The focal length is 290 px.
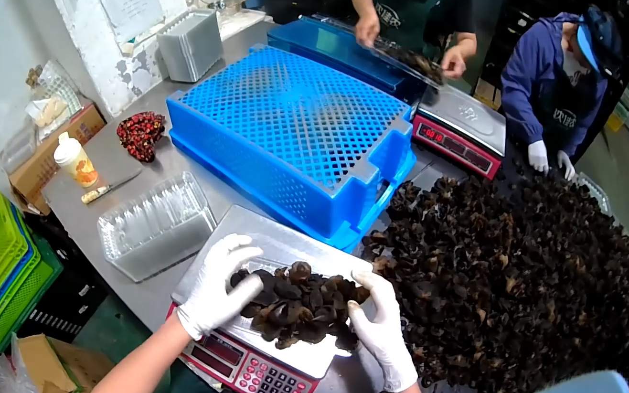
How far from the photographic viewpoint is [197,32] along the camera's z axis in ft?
2.872

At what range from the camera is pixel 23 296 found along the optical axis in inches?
27.71

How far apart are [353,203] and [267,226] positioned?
0.173 meters

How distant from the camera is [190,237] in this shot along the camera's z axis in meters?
0.547

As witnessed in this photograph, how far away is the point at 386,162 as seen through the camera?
0.683 metres

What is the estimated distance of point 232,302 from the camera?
1.123 ft

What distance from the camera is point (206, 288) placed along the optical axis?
0.343m

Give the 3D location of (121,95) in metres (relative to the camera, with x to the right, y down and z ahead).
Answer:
(-0.671, -0.389, 0.845)

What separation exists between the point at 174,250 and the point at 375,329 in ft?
1.365

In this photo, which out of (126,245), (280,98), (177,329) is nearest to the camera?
(177,329)

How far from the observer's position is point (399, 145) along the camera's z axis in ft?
2.088

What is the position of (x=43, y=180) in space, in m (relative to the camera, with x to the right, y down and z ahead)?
(-0.965, -0.091, 0.726)

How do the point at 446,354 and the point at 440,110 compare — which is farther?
the point at 440,110

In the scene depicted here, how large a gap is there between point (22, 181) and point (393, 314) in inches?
47.70

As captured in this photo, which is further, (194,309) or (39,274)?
(39,274)

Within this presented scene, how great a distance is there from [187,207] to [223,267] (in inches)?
9.61

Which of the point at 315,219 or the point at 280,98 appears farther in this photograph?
the point at 280,98

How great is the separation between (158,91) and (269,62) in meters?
0.508

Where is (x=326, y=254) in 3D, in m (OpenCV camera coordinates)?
(0.022, 0.101, 0.510)

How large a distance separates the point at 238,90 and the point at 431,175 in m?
0.554

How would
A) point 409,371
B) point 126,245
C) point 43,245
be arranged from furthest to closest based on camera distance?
point 43,245, point 126,245, point 409,371

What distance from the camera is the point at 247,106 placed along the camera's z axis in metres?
0.639

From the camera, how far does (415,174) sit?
77.9cm
